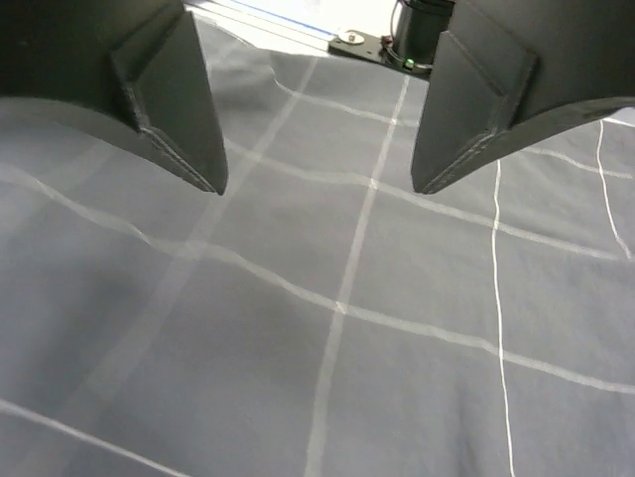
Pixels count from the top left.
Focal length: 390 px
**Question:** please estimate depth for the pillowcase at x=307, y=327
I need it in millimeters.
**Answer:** 195

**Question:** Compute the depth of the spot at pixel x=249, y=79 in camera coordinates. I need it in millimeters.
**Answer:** 331

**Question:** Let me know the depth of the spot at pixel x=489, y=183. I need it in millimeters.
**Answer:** 306

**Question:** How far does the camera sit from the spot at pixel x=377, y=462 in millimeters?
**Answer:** 158

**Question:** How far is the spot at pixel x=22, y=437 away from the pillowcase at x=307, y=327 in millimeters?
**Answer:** 121

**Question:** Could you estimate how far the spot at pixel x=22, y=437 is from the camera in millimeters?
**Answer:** 146

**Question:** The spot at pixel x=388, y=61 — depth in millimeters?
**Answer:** 431

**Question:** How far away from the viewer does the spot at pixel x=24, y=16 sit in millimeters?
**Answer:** 52

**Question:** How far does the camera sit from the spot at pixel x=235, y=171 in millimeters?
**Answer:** 269

